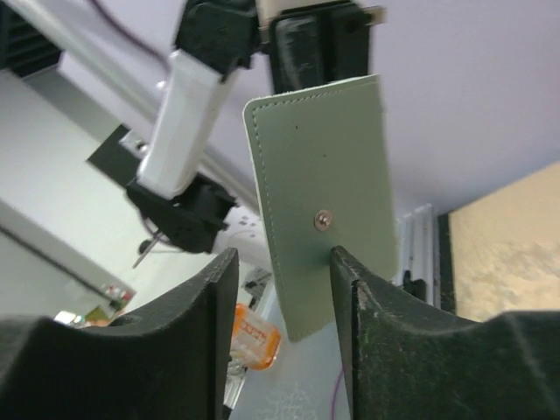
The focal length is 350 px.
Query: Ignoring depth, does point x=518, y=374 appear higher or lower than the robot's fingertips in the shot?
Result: Lower
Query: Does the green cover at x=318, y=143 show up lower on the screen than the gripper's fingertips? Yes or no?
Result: No
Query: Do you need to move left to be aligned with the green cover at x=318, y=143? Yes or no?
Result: No
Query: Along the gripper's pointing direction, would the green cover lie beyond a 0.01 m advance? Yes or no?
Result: Yes
